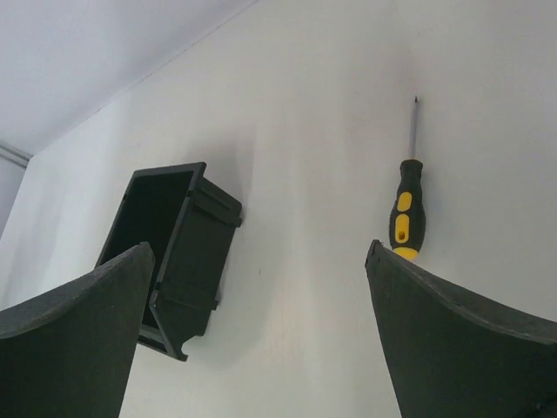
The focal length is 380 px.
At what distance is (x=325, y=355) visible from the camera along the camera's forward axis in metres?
0.29

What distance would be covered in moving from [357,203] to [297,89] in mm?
184

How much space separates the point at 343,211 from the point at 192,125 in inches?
11.69

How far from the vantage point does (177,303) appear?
33.1cm

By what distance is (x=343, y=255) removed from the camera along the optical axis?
0.32m

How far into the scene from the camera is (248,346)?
33.5 centimetres

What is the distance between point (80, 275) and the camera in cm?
54.7

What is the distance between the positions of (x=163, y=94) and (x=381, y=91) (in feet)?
1.31

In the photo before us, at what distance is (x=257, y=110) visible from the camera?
47.1 centimetres

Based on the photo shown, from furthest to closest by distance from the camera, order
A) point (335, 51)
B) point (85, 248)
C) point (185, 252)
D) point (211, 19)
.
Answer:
point (211, 19) → point (85, 248) → point (335, 51) → point (185, 252)

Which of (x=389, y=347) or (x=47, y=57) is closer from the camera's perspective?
(x=389, y=347)

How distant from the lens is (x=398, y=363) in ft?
0.38

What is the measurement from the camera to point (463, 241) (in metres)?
0.27

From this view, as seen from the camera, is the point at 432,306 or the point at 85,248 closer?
the point at 432,306

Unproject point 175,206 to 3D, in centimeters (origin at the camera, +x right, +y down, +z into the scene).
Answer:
(-11.7, -0.2, 42.0)

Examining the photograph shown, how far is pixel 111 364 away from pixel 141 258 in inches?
1.48

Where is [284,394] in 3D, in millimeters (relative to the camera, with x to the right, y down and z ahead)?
(4, 148, 297)

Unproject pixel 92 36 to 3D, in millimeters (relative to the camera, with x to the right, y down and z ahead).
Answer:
(-334, -310, 655)

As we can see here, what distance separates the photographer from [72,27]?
0.64m

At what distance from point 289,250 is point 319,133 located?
0.13 metres

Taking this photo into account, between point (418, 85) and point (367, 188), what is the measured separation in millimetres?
111

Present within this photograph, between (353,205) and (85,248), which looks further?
(85,248)

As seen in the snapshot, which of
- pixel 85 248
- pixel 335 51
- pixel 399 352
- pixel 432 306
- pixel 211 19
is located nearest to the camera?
pixel 432 306
